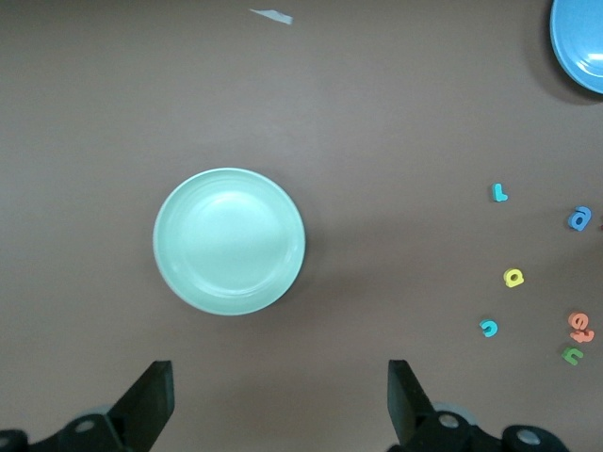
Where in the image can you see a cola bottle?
I can't find the cola bottle in this picture.
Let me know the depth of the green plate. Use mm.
494 mm.
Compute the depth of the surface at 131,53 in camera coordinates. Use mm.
463 mm.
